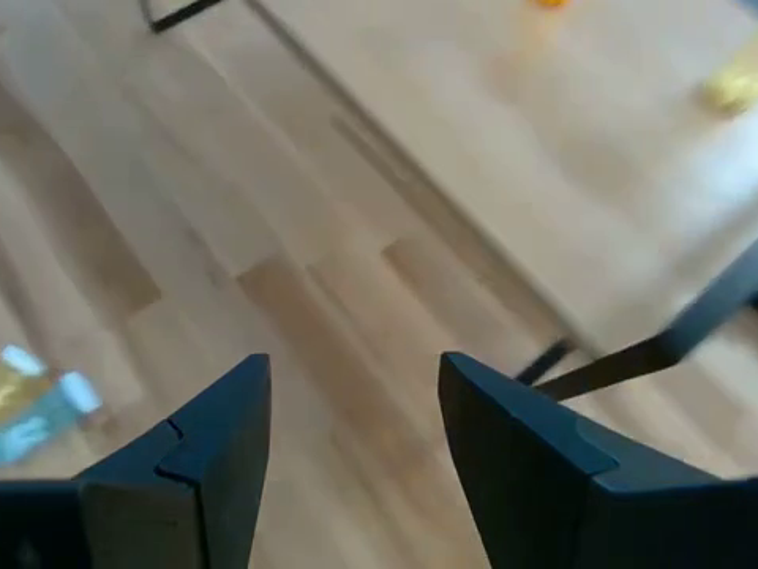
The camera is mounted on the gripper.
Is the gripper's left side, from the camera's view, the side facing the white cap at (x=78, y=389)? yes
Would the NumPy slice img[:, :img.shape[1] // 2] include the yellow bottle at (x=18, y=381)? yes
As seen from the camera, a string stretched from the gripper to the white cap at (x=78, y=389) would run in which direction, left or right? left
